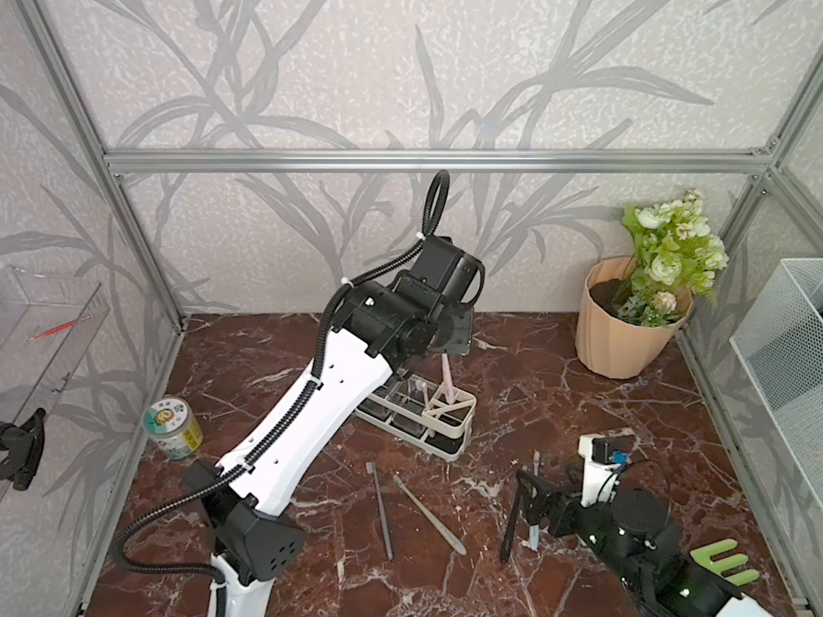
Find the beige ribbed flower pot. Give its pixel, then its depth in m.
(608, 344), 1.025 m
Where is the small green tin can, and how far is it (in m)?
(169, 422), 0.954 m
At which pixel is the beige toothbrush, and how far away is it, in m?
(452, 538), 0.891 m
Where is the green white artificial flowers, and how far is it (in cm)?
(676, 258), 93.3 cm
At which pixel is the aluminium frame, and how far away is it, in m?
(646, 159), 0.976 m
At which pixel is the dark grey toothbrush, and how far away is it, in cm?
(370, 469), 98.0 cm
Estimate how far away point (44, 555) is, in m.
0.84
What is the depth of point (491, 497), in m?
0.95
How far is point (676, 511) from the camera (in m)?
0.94
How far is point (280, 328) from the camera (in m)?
1.22
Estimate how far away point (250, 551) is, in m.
0.47
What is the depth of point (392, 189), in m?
1.03
